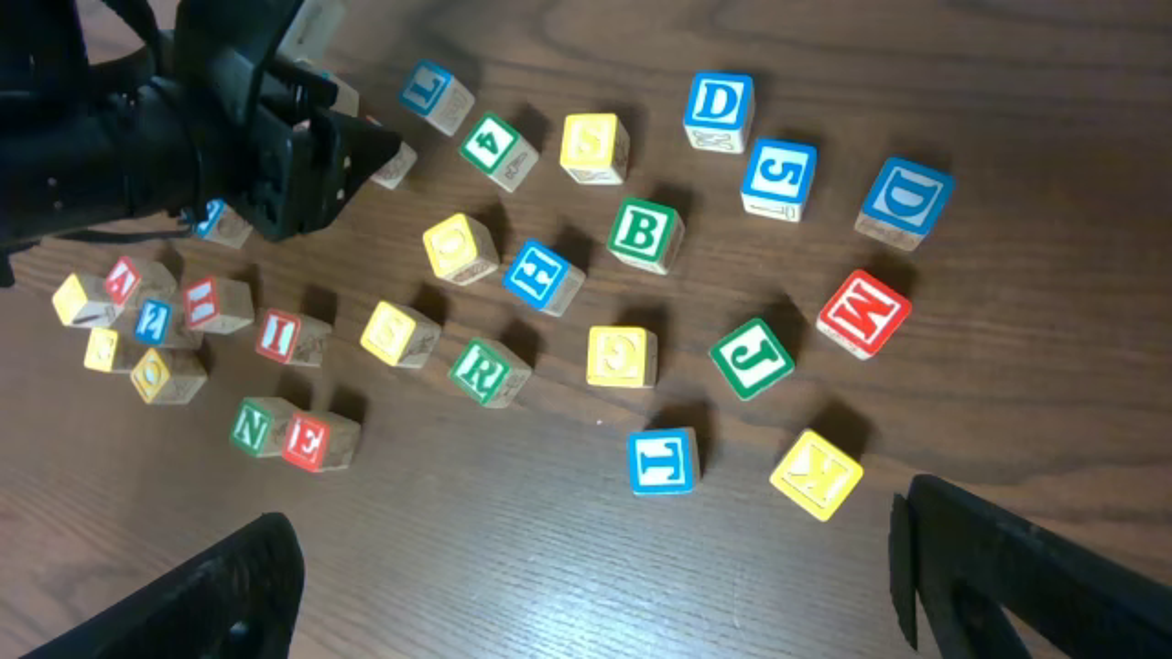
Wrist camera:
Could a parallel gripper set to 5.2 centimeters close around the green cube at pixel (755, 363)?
yep
